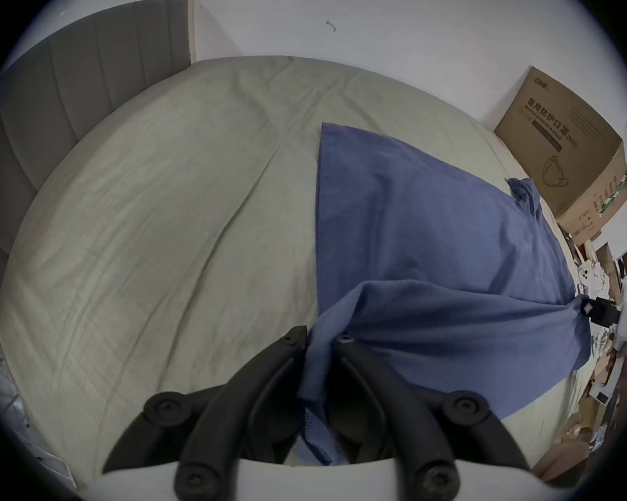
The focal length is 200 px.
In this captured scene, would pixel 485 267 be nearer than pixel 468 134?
Yes

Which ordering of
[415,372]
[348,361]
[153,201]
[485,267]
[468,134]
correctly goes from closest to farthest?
[348,361]
[415,372]
[153,201]
[485,267]
[468,134]

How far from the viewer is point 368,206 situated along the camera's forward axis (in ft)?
0.582

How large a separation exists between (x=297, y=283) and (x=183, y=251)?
9.0 centimetres

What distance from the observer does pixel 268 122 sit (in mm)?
230

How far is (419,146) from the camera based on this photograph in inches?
10.40

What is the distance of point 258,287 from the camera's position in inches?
5.11

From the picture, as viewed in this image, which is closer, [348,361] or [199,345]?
[348,361]

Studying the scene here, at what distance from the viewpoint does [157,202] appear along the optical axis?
0.488 ft

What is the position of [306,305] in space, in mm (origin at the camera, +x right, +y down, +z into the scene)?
(-4, 36, 129)

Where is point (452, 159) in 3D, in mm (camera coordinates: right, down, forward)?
(243, -157, 273)

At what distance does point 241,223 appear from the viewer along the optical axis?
151 millimetres

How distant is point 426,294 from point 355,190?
0.375 feet

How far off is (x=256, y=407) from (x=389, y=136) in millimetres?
331

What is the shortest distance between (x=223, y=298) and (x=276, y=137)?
0.623 feet

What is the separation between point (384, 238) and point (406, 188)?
81 millimetres

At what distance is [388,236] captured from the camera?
0.541 ft

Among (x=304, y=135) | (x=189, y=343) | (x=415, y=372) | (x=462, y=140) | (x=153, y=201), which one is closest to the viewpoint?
(x=189, y=343)

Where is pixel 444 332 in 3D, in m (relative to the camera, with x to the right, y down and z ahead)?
(0.113, 0.072, 0.140)

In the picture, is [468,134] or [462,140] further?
[468,134]

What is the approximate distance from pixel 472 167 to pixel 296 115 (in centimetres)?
33.3

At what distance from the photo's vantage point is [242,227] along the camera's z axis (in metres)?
0.149

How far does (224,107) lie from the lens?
0.247m
